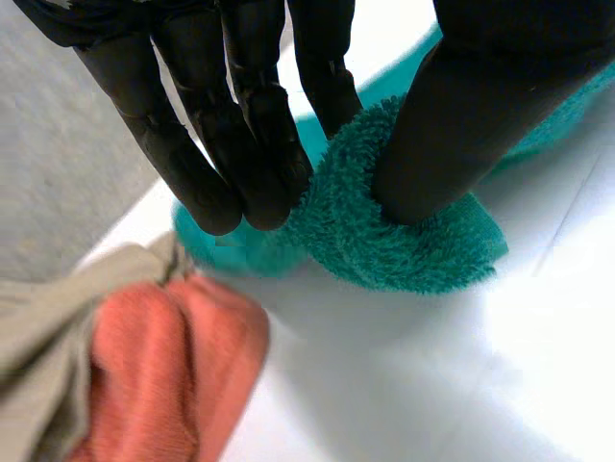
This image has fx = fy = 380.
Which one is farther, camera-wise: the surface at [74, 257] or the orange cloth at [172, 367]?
The farther one is the surface at [74, 257].
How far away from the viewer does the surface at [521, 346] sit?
Its depth is about 18.0 centimeters.
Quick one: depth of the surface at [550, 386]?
It's 16.5 centimeters away.
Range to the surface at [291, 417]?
Maybe 20.1 centimeters.
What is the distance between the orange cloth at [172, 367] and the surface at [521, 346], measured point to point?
My estimate is 19.0 centimeters.
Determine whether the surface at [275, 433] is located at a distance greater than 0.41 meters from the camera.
No
